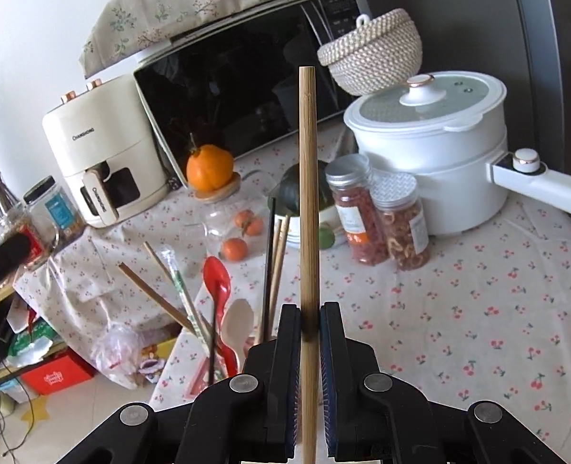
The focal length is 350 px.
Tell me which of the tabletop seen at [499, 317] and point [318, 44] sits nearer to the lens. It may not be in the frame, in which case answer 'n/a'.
the tabletop seen at [499, 317]

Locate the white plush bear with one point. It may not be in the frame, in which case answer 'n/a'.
n/a

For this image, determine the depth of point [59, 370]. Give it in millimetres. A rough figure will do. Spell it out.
nine hundred thirteen millimetres

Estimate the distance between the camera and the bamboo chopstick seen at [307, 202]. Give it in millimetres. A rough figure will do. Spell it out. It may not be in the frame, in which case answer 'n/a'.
one hundred eight millimetres

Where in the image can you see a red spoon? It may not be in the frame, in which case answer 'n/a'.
[217, 278]

